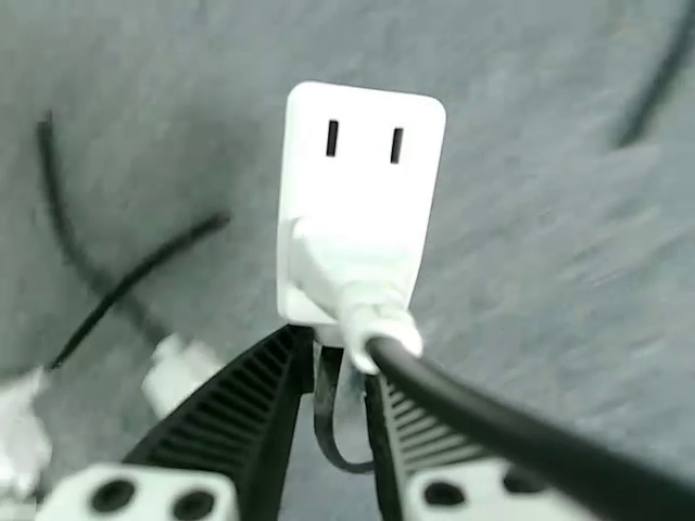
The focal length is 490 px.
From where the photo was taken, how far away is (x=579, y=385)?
192 mm

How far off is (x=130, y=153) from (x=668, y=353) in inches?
9.19

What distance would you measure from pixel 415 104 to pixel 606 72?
0.339 ft

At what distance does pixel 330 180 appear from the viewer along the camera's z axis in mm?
112

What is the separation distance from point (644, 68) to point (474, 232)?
7.9 cm

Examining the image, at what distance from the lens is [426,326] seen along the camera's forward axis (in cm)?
20.2

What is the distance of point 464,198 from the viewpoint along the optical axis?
189mm

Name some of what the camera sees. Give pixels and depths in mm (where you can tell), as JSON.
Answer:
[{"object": "loose white plug", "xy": [179, 369], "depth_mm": 208}, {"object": "thick black cord", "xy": [510, 429]}, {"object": "grey carpet", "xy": [565, 239], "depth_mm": 184}, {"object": "thin black cord", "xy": [326, 429]}, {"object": "white outlet block", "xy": [364, 185], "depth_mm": 112}]

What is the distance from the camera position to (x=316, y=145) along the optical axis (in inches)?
4.31

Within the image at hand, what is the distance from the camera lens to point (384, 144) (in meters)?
0.110

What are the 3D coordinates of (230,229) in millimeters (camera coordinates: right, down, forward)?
(-51, -14, 215)

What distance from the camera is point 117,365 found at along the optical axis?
243mm

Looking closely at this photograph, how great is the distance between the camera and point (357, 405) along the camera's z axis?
0.216 m

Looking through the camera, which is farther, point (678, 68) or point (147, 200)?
point (147, 200)

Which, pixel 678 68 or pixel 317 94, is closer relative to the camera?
pixel 317 94

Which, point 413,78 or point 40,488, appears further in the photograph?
point 40,488

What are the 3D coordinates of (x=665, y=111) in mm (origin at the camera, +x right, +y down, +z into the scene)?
(110, -52, 169)

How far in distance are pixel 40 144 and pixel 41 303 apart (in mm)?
78
